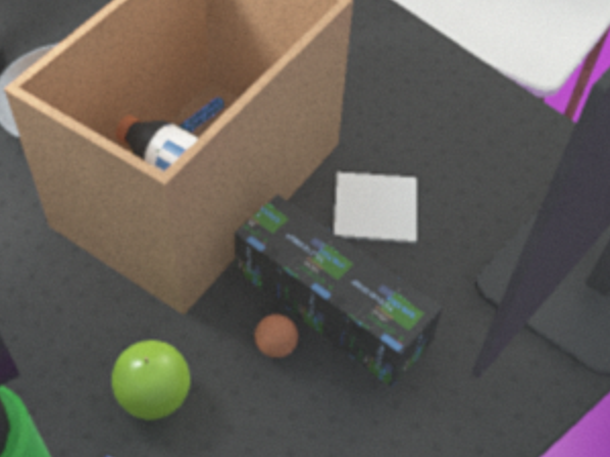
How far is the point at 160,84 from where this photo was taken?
102.1 centimetres

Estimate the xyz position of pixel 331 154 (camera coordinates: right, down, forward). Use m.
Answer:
(0.031, -0.090, 1.061)

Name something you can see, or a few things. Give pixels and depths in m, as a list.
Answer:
- tile (376,209): 1.007 m
- ball (276,335): 0.863 m

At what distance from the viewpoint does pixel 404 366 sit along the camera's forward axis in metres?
0.872

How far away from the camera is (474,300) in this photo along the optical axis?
37.22 inches

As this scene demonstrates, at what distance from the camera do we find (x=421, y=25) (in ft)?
3.952

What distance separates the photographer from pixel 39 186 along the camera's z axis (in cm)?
91.6

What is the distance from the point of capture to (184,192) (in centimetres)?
78.2

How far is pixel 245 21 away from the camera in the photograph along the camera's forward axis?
0.999 metres

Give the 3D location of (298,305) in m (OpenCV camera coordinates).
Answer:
(-0.007, 0.079, 0.904)

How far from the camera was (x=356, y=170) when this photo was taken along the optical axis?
104.7 centimetres
